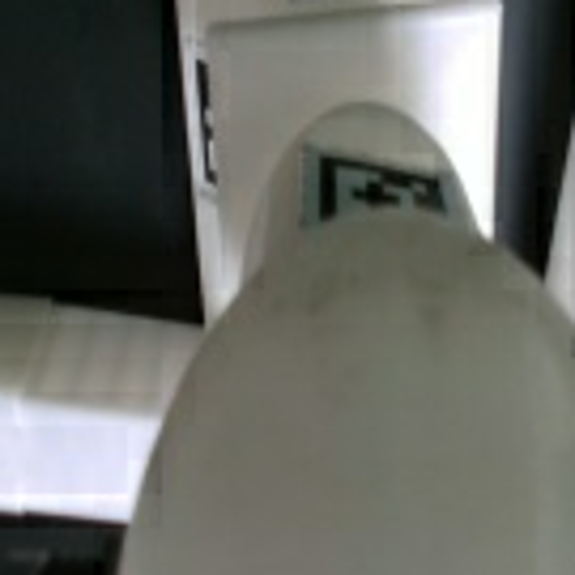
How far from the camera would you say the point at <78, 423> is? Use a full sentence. The depth of the point at <78, 423> is 19 centimeters.
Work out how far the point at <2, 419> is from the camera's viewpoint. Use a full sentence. In this image, the depth of the point at <2, 419> is roughly 19 centimeters.
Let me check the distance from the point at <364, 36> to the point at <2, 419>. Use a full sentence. distance from the point at <364, 36> to the point at <2, 419> is roughly 11 centimeters
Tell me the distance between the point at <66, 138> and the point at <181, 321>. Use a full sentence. Taking depth into account, the point at <66, 138> and the point at <181, 321> are 5 centimeters apart.
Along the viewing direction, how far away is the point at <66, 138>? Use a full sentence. Along the camera's viewing axis, the point at <66, 138> is 20 centimeters out.
